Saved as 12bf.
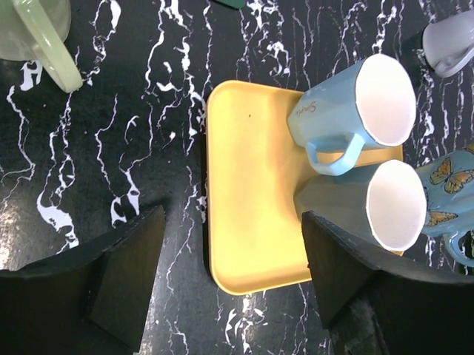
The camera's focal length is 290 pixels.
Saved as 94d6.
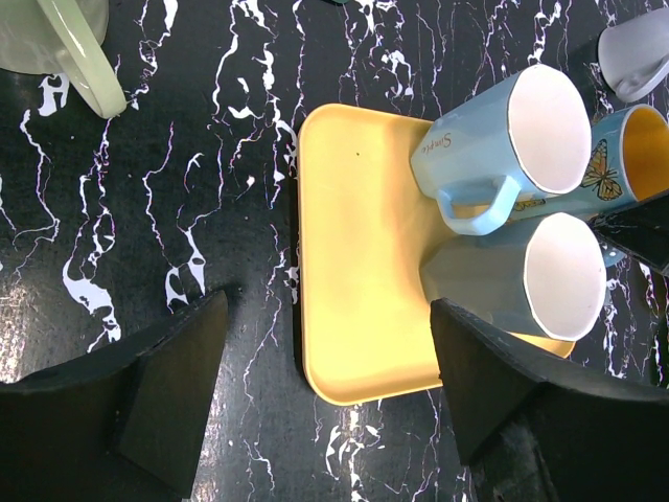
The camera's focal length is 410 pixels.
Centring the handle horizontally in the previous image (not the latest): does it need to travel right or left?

Right.

